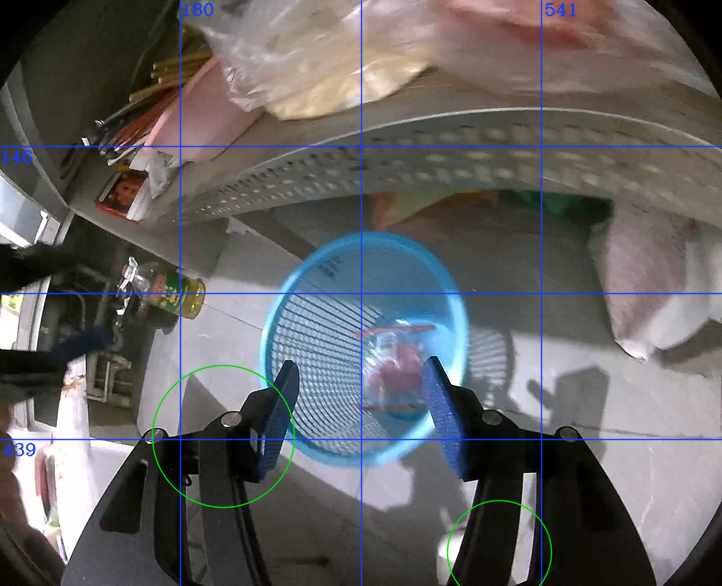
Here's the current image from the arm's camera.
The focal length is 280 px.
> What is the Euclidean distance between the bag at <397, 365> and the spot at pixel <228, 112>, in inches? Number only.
16.1
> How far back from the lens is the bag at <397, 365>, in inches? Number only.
16.3
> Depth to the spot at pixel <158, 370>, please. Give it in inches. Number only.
42.1
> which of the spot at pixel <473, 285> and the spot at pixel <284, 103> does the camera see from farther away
spot at pixel <473, 285>
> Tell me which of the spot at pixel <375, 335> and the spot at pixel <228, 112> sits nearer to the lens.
spot at pixel <228, 112>
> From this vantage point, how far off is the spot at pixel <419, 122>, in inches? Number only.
4.3
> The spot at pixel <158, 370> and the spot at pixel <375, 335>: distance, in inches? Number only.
47.5
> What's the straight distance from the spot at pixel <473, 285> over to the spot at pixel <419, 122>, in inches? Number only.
14.4
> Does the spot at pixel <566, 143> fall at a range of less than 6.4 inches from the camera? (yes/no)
Yes
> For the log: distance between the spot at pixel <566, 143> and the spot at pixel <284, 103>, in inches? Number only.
7.2
